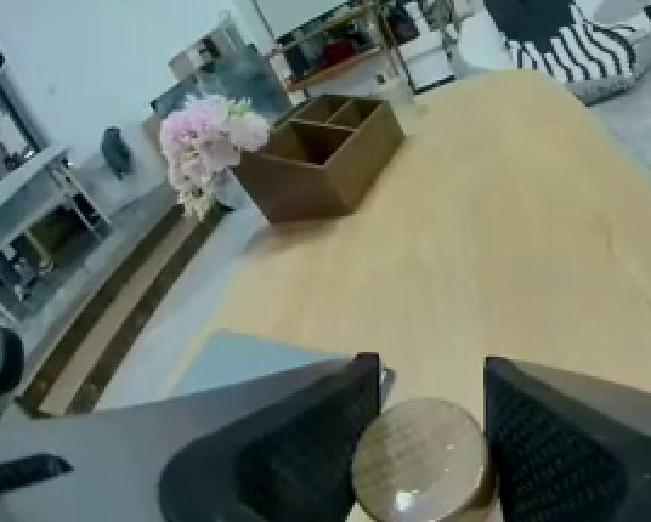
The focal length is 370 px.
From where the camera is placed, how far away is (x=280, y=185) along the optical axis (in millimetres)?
474

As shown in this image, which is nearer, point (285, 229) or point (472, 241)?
point (472, 241)

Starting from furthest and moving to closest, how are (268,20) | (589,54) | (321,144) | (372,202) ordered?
(268,20)
(589,54)
(321,144)
(372,202)

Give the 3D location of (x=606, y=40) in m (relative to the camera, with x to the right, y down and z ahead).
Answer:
(1.079, -0.854, 0.980)

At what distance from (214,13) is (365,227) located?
2.30 metres

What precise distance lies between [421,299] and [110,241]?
2.67m

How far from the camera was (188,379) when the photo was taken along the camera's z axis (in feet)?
1.18

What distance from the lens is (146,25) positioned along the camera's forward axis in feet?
7.17

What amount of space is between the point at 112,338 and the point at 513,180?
1.81m

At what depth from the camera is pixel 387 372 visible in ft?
0.86

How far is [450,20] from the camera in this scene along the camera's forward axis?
1.63 m

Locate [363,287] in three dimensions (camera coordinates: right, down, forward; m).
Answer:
(0.034, 0.025, 0.345)

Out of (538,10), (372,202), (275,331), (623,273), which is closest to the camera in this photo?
(623,273)

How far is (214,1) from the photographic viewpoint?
1948 millimetres

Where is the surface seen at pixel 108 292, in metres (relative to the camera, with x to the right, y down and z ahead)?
(-1.165, 0.198, 1.968)

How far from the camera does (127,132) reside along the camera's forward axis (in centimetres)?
276.8

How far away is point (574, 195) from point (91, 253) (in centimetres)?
287.3

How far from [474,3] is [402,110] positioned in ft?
5.23

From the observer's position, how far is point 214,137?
1.330 feet

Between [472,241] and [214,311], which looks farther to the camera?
[214,311]

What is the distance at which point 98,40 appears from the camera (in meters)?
2.36

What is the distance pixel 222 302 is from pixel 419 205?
0.26 m

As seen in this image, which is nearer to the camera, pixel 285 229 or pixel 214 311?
pixel 214 311
